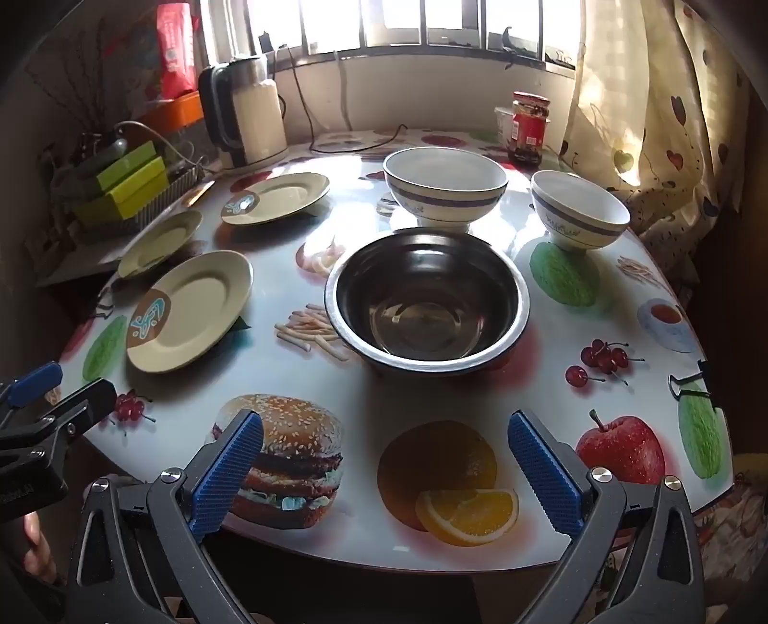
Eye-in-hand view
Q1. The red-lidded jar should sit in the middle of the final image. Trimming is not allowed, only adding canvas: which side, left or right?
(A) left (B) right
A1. B

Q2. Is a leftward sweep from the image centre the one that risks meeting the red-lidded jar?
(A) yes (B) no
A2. B

